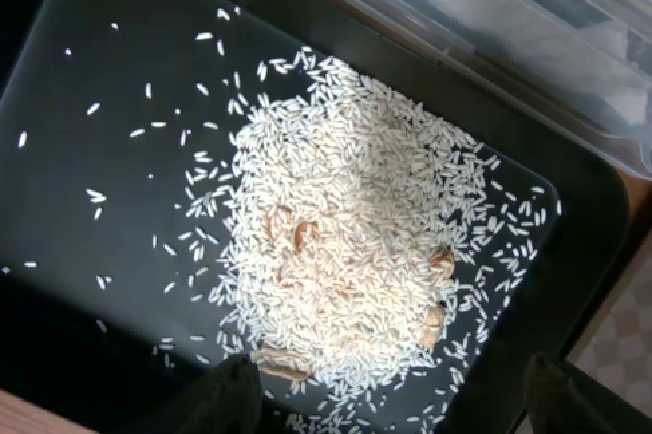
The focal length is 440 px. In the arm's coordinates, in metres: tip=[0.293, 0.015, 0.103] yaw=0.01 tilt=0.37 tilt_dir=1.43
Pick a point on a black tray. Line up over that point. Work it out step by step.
Black tray: pixel (24, 186)
Where the gripper would land: (373, 273)
Gap right in the image ≈ -0.157 m
Gap up in the image ≈ 0.038 m
Image right, in the arm's axes = (cos(yaw), sin(yaw)) = (cos(0.01), sin(0.01)) = (1.000, 0.010)
Image up, in the arm's axes = (-sin(yaw), cos(yaw)) = (-0.010, 1.000)
Move = gap right × image right + gap up × image up = -0.157 × (1.000, 0.010) + 0.038 × (-0.010, 1.000) = (-0.157, 0.036) m
New position = tip + move = (0.293, 0.015) + (-0.157, 0.036) = (0.136, 0.051) m
Distance to move = √((-0.157)² + 0.036²) = 0.161 m
Lined up before moving (within 0.02 m)? 0.161 ≥ 0.02, so no
